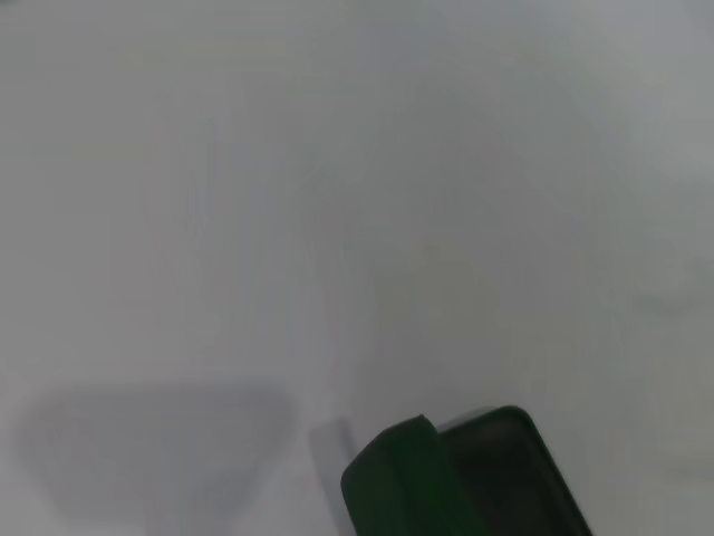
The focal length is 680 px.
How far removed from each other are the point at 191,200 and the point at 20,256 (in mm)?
64

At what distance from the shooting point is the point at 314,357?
245 mm

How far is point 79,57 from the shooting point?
28.8cm

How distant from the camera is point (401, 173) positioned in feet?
0.931

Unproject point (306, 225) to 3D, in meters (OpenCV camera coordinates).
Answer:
(-0.017, -0.018, 0.267)

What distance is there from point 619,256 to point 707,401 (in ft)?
0.214

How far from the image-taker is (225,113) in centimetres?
28.4

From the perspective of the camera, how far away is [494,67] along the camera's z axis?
318mm

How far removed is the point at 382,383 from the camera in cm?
24.6

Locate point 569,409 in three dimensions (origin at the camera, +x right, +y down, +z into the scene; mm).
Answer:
(81, 51, 254)

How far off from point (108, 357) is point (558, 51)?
0.245 metres

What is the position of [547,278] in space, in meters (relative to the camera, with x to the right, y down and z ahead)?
(0.079, 0.003, 0.274)

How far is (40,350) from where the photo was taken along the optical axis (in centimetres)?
23.5

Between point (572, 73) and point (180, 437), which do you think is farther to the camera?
point (572, 73)

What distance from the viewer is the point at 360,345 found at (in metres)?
0.250

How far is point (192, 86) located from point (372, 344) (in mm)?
134

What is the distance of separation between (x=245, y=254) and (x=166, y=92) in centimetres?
8.2

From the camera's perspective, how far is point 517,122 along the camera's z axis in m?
0.306

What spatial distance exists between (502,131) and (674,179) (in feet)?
0.261
